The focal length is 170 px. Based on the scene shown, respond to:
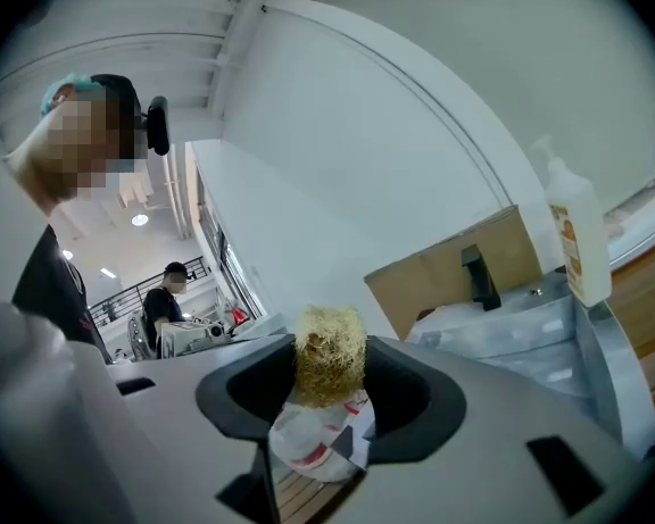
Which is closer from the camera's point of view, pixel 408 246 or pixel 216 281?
pixel 408 246

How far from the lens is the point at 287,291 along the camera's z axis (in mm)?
1458

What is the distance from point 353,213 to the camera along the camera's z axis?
0.69m

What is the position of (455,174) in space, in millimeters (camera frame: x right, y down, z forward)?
(367, -250, 383)

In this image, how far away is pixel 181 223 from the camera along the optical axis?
5141 millimetres

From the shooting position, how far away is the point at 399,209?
545 millimetres

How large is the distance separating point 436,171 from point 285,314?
1707 mm

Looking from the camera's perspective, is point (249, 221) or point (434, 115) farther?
point (249, 221)

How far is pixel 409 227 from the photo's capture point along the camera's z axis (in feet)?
1.78

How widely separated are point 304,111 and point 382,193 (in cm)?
56.1

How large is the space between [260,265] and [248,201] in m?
0.64

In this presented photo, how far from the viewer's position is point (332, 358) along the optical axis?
0.08 meters

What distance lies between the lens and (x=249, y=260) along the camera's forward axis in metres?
1.89

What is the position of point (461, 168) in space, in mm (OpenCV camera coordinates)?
(376, -261, 365)

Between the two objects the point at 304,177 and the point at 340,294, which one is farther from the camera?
the point at 340,294

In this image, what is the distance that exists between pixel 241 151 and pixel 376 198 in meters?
1.22

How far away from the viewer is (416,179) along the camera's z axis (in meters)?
0.47

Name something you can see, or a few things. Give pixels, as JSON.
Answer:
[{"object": "red-and-white plastic bag", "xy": [315, 452]}]
